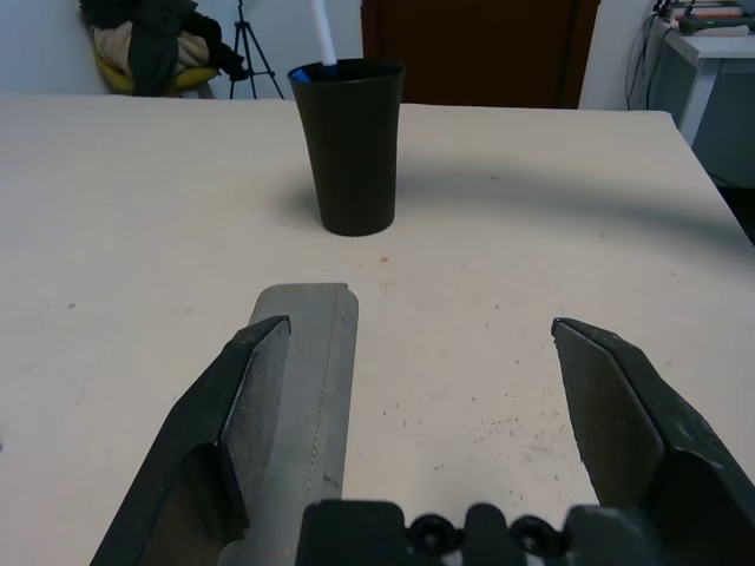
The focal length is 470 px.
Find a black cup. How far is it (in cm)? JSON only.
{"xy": [347, 105], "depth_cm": 29.1}
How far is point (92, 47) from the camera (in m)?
1.509
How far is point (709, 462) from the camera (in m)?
0.070
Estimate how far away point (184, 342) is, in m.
0.268
